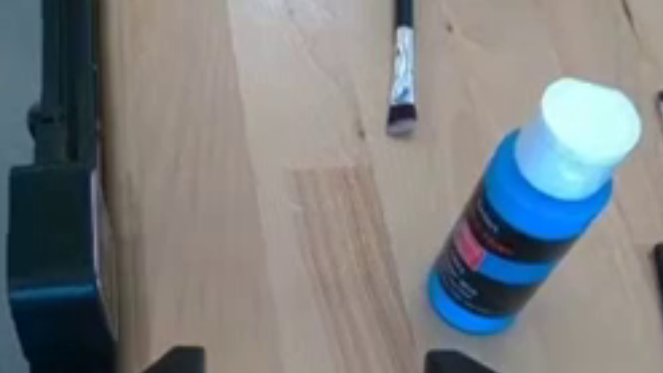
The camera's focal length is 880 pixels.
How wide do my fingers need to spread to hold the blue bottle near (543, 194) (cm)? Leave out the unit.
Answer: 3.1
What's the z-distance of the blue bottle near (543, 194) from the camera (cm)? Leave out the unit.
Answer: 23.8
